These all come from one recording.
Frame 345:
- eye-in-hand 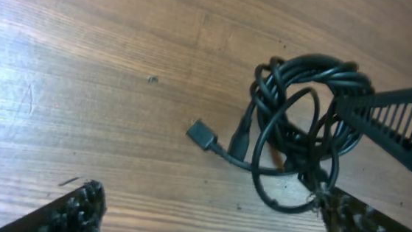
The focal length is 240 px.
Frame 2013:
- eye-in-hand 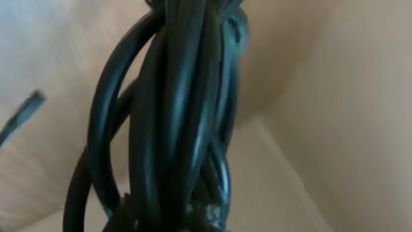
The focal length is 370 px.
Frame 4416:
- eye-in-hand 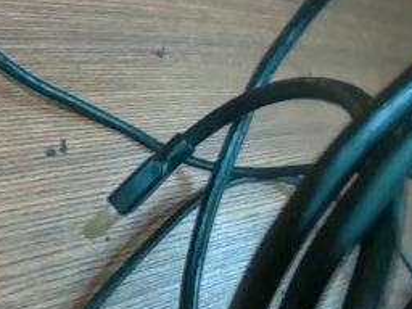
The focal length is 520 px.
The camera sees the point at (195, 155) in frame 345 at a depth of 27.0 cm.
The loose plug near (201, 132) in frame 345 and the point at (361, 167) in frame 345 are 26.9 cm apart.
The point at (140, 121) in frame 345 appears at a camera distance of 25.4 cm.
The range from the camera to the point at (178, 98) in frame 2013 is 8.7 cm.
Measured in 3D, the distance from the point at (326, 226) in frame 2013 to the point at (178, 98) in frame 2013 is 91.8 cm.
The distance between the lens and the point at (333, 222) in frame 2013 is 90.3 cm.
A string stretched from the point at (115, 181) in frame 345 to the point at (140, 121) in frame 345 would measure 6.3 cm.
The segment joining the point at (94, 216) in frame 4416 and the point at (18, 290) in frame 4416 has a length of 4.7 cm.
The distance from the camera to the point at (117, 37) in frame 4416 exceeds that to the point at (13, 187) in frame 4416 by 5.5 cm.
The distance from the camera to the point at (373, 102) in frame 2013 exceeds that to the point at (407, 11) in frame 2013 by 13.2 cm.
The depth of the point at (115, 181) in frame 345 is 24.0 cm.
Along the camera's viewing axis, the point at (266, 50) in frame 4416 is 35.8 cm out.
